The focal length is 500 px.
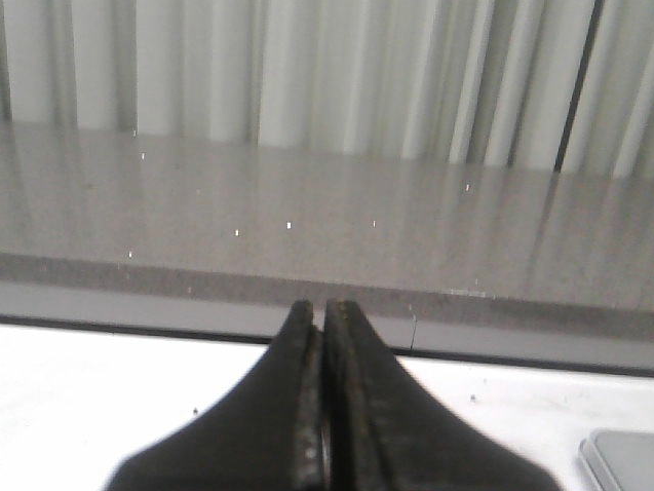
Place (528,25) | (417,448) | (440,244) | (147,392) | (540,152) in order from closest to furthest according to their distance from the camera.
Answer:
1. (417,448)
2. (147,392)
3. (440,244)
4. (528,25)
5. (540,152)

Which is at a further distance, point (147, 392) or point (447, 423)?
point (147, 392)

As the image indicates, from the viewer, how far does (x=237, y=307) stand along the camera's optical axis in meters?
0.572

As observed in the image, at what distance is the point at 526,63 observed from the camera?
1.047 meters

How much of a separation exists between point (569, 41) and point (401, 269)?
73.4 centimetres

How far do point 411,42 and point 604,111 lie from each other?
446 mm

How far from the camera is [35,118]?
1125 millimetres

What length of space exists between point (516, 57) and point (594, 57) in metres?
0.158

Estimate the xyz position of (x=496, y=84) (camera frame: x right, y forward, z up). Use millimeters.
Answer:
(363, 1070, 345)

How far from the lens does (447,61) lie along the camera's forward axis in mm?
1060

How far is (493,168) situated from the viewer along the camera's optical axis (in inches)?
43.06

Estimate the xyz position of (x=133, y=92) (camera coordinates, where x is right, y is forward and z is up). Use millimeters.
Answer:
(-429, 1115, 340)

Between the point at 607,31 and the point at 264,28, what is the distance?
0.699 metres

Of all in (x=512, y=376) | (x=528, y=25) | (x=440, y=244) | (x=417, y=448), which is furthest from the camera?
(x=528, y=25)

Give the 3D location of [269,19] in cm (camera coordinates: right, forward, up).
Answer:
(-11.9, 102.6, 46.7)

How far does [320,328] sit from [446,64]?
30.00 inches

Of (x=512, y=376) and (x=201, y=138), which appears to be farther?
(x=201, y=138)

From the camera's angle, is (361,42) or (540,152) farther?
(540,152)

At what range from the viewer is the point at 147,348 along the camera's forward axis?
574 millimetres

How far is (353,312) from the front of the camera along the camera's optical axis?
0.116 m

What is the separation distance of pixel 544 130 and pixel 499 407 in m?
0.760

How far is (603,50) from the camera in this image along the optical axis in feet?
3.341

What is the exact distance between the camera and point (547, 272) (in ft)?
2.022
